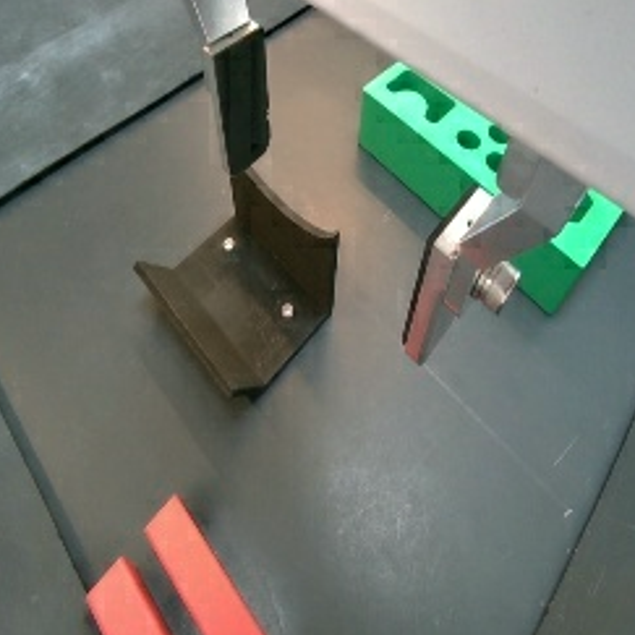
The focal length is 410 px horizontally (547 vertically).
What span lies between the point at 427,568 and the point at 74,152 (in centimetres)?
43.4

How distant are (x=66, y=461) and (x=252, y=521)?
13.8 centimetres

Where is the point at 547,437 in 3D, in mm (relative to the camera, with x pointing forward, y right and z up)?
(304, 169, -66)

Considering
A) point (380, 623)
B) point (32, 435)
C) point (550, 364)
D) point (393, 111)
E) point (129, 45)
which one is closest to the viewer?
point (380, 623)

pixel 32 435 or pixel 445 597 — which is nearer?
pixel 445 597

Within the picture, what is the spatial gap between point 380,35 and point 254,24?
8.3 centimetres

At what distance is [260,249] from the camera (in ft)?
1.191

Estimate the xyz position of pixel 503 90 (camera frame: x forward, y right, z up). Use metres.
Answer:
(0.067, 0.031, 0.028)

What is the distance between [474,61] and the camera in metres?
0.068

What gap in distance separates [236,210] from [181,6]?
0.233 metres

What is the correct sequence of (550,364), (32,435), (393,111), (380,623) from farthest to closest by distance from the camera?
(393,111) → (550,364) → (32,435) → (380,623)

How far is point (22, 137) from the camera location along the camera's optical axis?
387mm

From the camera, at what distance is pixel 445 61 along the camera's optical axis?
7.2cm

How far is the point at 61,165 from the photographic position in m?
0.411

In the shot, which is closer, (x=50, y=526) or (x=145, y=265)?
(x=50, y=526)

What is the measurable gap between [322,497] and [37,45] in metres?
0.425

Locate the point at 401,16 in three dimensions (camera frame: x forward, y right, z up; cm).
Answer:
(7.3, 1.5, 4.1)

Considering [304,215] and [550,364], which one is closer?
[550,364]

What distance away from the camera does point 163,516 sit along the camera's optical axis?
0.813ft

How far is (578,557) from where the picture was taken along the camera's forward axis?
0.260 meters

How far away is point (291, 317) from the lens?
33.1 centimetres

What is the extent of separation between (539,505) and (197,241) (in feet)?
1.037

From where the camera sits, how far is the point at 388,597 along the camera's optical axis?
25.6 cm
